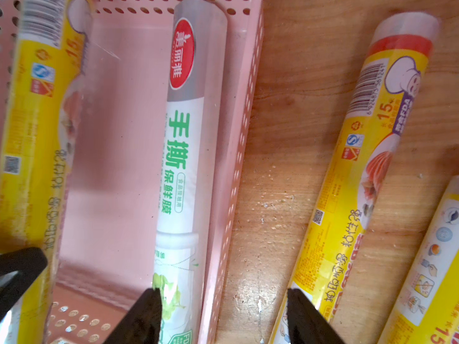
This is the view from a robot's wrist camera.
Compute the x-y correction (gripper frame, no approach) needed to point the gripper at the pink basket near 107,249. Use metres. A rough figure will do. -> 0.15 metres to the left, 0.09 metres down
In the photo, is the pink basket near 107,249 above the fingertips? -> yes
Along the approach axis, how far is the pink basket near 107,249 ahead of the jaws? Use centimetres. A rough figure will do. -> 13 centimetres
